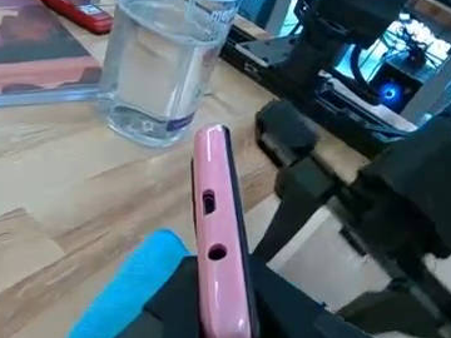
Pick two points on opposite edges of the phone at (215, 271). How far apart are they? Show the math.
True size ≈ 1.0 cm
Opposite edges: (198, 274), (247, 268)
Size in pixels = √((247 − 198)² + (274 − 268)²) = 49 px
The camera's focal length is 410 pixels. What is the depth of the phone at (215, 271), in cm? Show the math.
Depth = focal length × true size / size in pixels = 410 × 1.0 / 49 = 8.4 cm
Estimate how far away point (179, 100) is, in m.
0.30
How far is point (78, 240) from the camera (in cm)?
23.3
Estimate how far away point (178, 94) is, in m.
0.30
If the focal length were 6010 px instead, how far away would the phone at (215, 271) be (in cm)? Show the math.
Depth = focal length × true size / size in pixels = 6010 × 1.0 / 49 = 122.7 cm
